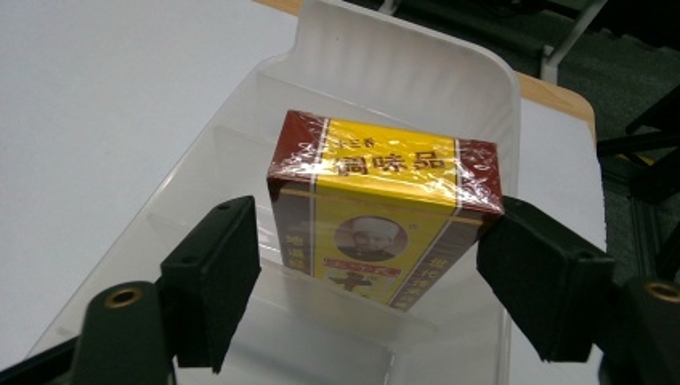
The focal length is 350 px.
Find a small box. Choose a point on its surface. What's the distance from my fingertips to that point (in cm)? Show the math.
Where the fingertips would meet: at (367, 212), depth ≈ 11.2 cm
Small box: at (385, 194), depth ≈ 8.4 cm
Forward = object depth − fingertip depth = 8.4 − 11.2 = -2.8 cm
Right of the fingertips ≈ 0.2 cm
Down from the fingertips ≈ -0.6 cm
Distance = √(forward² + right² + down²) = √((-2.8)² + 0.2² + (-0.6)²) = 2.9 cm
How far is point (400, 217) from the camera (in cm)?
8.4
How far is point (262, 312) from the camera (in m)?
0.188
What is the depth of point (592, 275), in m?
0.064
